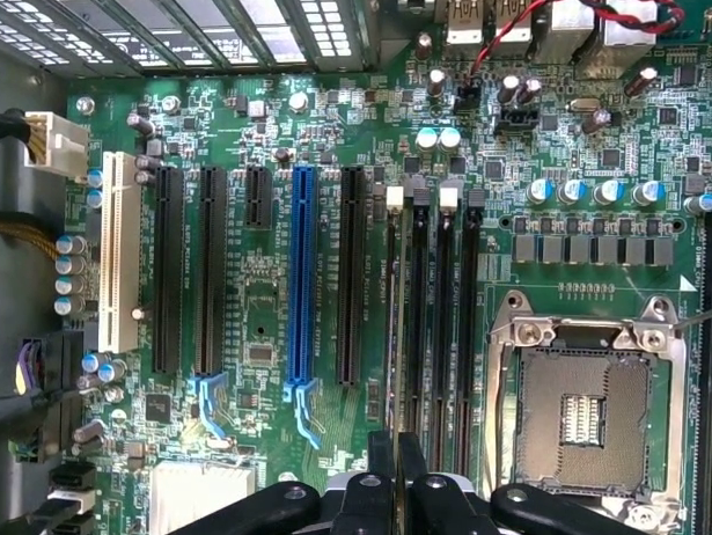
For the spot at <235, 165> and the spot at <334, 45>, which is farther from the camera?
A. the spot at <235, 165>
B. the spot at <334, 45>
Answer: A
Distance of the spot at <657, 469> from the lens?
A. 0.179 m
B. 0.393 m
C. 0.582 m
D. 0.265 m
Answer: A
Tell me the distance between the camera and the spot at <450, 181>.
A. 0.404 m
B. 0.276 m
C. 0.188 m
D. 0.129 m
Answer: C
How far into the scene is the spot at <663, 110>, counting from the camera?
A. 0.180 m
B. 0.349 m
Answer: A
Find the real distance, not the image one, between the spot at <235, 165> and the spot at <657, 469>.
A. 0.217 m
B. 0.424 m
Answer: A
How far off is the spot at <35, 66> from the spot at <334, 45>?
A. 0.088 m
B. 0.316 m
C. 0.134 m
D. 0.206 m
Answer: C
